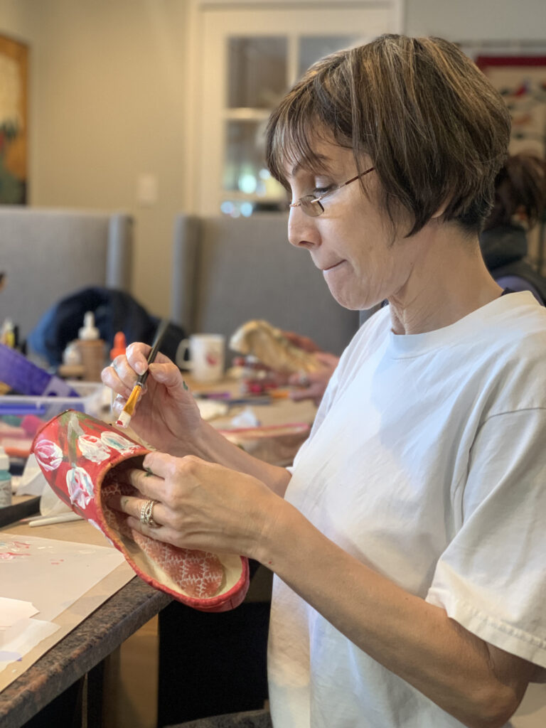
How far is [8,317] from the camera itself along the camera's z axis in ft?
8.87

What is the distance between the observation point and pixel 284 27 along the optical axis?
4.10 meters

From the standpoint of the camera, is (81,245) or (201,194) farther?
(201,194)

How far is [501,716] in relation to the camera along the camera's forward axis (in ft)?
2.32

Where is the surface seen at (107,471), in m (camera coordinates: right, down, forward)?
(-0.16, 0.11, 0.78)

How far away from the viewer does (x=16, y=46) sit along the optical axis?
13.3 feet

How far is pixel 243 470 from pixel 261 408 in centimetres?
76

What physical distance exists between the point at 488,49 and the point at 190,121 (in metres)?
1.57

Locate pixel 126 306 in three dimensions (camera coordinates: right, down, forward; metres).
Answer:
(-0.40, -0.16, 2.18)

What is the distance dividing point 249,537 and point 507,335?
0.31 metres

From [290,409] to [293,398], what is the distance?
4 centimetres

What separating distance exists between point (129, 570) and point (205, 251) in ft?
6.49

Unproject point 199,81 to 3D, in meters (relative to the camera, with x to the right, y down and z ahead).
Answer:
(-0.39, -1.49, 4.19)

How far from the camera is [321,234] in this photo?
2.72 feet

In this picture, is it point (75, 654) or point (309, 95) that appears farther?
point (309, 95)

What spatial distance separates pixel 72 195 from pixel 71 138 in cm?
30

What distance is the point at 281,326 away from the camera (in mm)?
2674

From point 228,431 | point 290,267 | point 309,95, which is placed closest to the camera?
point 309,95

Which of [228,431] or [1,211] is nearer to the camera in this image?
[228,431]

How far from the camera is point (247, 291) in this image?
2.71m

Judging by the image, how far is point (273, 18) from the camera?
4094mm

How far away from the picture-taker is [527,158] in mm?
1666

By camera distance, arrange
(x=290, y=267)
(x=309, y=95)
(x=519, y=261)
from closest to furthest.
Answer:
(x=309, y=95), (x=519, y=261), (x=290, y=267)
